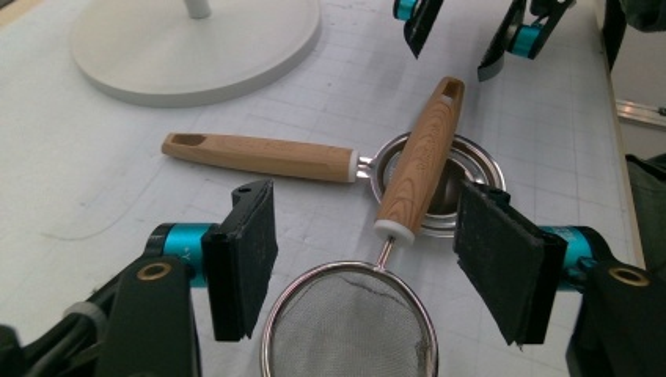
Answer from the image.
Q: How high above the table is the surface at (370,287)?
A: Measured up from the table, the surface at (370,287) is at 0 millimetres.
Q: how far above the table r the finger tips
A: To bring its tips level with the table, the hand must descend 72 millimetres.
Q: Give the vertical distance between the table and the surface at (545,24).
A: Relative to the table, the height of the surface at (545,24) is 68 millimetres.
